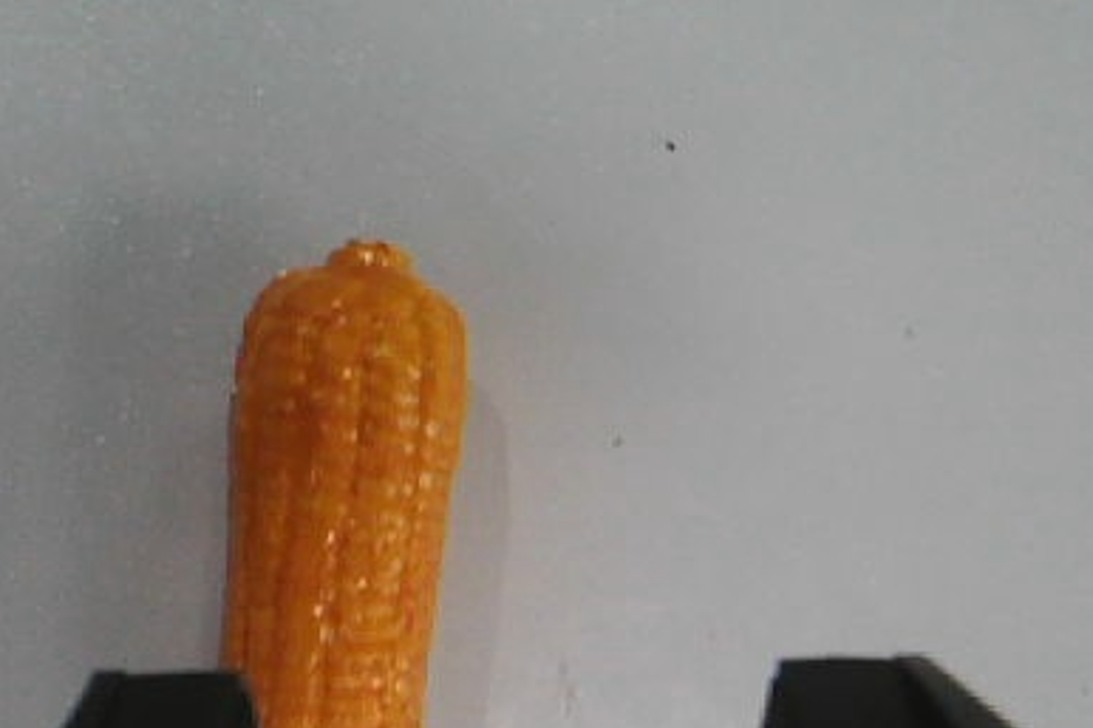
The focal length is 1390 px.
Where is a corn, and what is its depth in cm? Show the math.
Pixel: (349, 403)
Edges: (226, 606), (432, 625)
Apparent span = √((432 - 226)² + (625 - 606)²) = 207 px
Physical span ≈ 3.8 cm
Depth = focal length × physical span / apparent span = 1390 × 3.8 / 207 = 25.5 cm
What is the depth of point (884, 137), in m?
0.301
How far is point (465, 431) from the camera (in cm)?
29.4
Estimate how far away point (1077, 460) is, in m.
0.298
